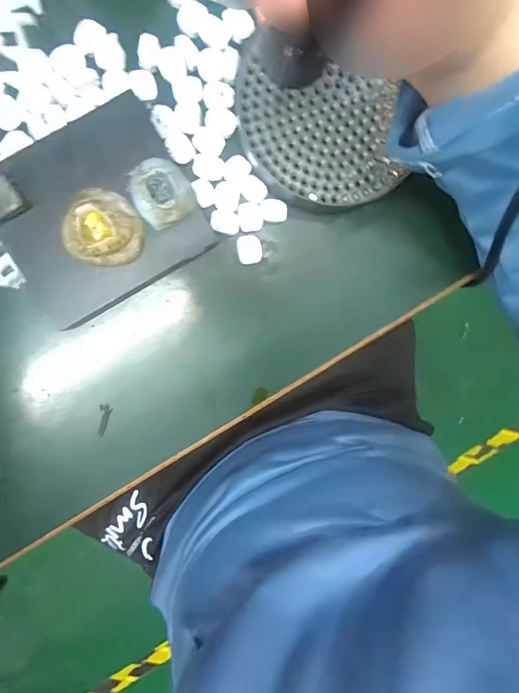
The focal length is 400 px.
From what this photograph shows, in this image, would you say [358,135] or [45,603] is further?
[45,603]

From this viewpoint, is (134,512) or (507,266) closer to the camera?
(507,266)

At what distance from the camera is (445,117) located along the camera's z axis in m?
0.17

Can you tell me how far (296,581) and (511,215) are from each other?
259mm

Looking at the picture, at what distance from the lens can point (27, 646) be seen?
1.20 metres

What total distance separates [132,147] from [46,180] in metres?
0.05

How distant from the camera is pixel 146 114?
0.23m

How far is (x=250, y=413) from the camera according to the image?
0.27m

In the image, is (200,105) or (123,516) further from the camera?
(123,516)

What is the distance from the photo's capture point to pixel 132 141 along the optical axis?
225 mm

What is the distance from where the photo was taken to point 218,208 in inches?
9.47

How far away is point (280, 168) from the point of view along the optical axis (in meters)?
0.24

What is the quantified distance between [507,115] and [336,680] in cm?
27.5

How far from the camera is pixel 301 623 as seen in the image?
0.24 metres

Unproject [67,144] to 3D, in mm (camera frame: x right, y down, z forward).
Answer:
(-105, -110, 217)

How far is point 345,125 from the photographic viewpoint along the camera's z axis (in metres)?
0.24

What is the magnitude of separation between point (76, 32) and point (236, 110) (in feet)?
0.31

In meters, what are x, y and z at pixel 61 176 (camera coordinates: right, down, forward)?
(-0.107, -0.091, 0.214)

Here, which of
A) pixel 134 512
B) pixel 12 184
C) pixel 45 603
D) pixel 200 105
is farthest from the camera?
pixel 45 603

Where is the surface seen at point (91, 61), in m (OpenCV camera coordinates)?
(-0.093, -0.158, 0.221)

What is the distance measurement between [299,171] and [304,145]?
16 mm

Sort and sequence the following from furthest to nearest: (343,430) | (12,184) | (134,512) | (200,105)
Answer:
(134,512), (343,430), (200,105), (12,184)
